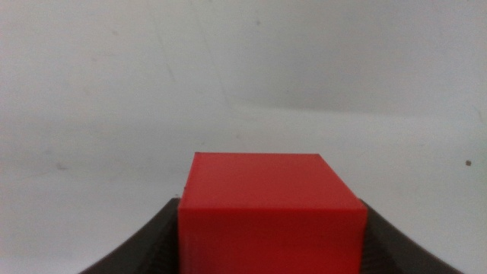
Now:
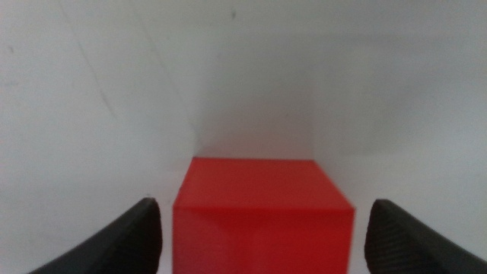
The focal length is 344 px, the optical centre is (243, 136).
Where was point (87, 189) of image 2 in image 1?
[148, 129]
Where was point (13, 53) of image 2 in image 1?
[112, 33]
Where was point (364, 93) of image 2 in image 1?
[342, 79]
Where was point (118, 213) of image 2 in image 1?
[167, 148]
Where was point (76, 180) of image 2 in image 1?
[142, 122]
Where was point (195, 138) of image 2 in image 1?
[224, 101]
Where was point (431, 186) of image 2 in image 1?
[388, 150]
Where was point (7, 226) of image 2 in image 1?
[91, 151]
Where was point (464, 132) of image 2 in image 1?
[414, 113]
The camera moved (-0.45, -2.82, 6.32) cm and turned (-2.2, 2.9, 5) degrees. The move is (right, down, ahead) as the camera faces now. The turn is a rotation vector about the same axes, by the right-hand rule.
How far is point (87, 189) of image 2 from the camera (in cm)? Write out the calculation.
Same point in image 1: (148, 129)
Lens distortion: small
Corrected for the turn = (148, 129) rotated by (2.2, -2.9, -5) degrees = (128, 125)
Shift in y = 125 - 189 = -64 px
Pixels from centre = 125 - 136 = -11 px
Depth = (focal length * move down - pixels from centre * move ahead) / shift = (344 * (-2.82) - (-11) * 6.32) / (-64) = (-970.08 - (-69.52)) / (-64) = -900.56 / (-64) = 14.1 cm
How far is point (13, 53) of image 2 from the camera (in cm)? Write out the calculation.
Same point in image 1: (112, 33)
Lens distortion: small
Corrected for the turn = (112, 33) rotated by (2.2, -2.9, -5) degrees = (81, 29)
Shift in x = 81 - 13 = 68 px
Pixels from centre = 81 - 243 = -162 px
Depth = (focal length * move right - pixels from centre * move ahead) / shift = (344 * (-0.45) - (-162) * 6.32) / 68 = (-154.8 - (-1023.84)) / 68 = 869.04 / 68 = 12.8 cm
